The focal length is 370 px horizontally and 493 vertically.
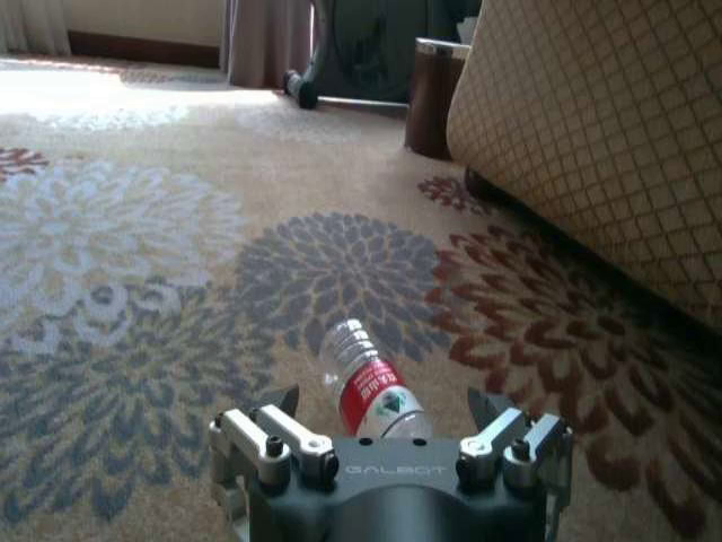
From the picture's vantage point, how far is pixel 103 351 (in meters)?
0.384

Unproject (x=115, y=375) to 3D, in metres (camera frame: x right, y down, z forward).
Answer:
(-0.248, 0.074, 0.362)

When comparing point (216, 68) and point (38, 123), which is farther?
point (216, 68)

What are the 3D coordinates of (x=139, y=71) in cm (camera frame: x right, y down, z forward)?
(-109.3, -74.1, 176.4)

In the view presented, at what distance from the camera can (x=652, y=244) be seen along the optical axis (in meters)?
0.496

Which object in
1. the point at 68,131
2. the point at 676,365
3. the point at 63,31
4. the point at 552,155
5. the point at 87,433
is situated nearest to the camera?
the point at 87,433

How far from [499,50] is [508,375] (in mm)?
562

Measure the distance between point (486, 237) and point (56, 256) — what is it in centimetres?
69.6

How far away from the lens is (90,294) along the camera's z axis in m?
0.452

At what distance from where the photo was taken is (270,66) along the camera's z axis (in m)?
1.742

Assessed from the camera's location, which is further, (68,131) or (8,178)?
(68,131)

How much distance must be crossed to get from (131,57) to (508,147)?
210.9cm

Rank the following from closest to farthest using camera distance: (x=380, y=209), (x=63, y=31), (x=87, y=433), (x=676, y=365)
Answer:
(x=87, y=433) < (x=676, y=365) < (x=380, y=209) < (x=63, y=31)

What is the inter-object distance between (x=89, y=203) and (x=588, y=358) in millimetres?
809

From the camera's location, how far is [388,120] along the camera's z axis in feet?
4.860

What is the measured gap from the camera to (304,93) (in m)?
1.481

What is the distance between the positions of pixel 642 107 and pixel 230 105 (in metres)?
1.288

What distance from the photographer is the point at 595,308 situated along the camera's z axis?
0.560m

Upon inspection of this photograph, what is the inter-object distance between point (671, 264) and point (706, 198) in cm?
7.1

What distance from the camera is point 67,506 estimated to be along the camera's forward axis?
10.51 inches

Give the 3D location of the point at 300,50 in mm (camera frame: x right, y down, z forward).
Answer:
(-312, -819, 1771)

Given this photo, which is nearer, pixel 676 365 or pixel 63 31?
pixel 676 365

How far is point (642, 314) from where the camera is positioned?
56.5 centimetres
